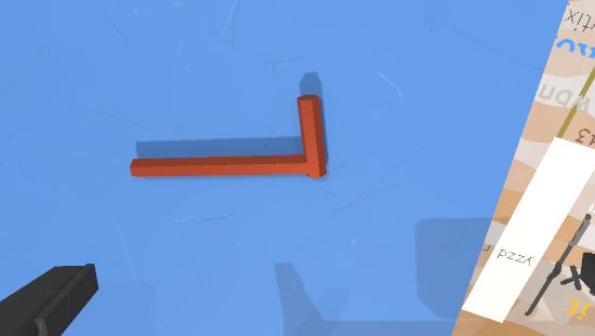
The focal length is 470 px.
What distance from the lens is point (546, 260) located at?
0.190 metres

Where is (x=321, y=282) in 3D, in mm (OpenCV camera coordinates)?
(12, 52, 218)

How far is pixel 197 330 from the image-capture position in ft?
0.811

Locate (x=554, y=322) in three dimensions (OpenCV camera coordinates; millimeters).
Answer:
(112, 67, 202)

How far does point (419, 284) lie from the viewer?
20.8 cm

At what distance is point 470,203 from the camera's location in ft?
0.611

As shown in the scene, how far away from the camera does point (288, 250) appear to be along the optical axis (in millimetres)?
214

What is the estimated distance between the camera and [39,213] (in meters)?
0.235

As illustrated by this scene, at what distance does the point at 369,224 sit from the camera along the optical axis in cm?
20.0

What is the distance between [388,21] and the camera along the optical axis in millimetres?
163

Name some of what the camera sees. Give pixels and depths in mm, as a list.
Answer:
- hex key (251, 164): 191 mm

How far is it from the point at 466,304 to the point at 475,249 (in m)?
0.030
